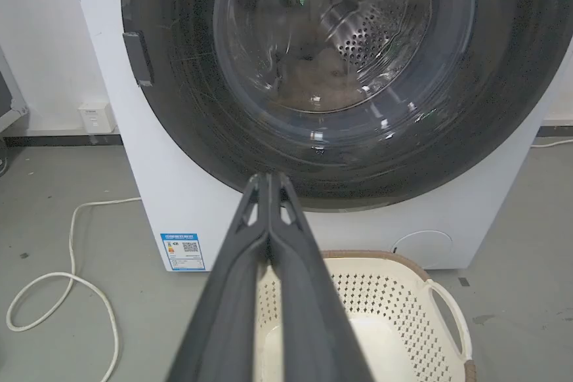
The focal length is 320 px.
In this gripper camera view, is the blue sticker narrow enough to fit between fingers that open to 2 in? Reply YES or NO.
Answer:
NO
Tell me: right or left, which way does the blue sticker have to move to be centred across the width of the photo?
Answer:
right
